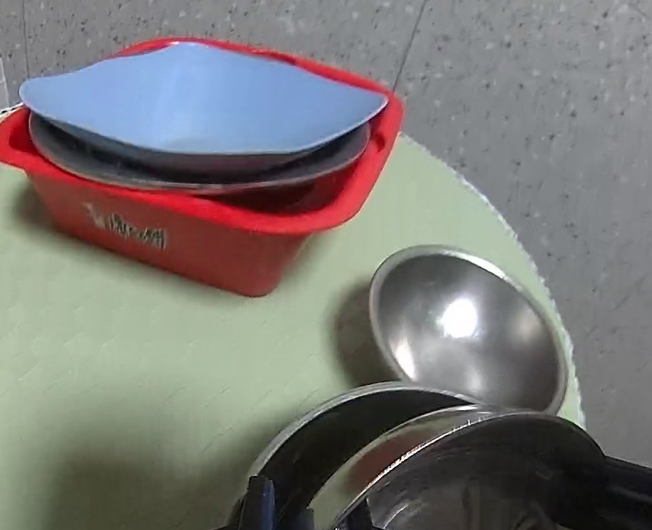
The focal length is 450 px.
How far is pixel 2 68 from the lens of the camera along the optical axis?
540 millimetres

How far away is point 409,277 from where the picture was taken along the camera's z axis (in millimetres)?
345

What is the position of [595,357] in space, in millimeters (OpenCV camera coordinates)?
(628, 177, 899)

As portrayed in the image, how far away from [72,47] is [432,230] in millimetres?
560

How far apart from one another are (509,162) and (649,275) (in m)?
0.392

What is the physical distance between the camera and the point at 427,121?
1.967ft

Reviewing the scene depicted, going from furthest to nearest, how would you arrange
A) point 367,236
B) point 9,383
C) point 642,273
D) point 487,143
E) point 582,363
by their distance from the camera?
point 582,363, point 642,273, point 487,143, point 367,236, point 9,383

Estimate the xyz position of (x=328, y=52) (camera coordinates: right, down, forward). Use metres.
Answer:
(0.006, -0.281, 0.544)

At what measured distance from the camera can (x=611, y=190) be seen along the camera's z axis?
615 millimetres

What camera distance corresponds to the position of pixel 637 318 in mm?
793

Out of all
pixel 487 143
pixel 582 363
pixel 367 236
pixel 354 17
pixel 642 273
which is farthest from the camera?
pixel 582 363

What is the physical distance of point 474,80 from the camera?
1.785 ft

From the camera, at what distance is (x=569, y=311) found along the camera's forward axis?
32.09 inches

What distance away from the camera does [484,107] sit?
569mm

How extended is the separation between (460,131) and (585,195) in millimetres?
232

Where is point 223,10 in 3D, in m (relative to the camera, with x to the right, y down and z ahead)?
(-0.122, -0.338, 0.508)

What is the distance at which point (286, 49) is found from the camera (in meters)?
0.545

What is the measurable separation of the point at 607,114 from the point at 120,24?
26.46 inches

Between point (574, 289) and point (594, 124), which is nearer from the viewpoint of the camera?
point (594, 124)

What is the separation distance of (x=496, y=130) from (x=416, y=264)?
355 mm

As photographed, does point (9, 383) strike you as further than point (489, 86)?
No

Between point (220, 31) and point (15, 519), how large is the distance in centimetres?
57.1

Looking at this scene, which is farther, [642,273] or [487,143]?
[642,273]
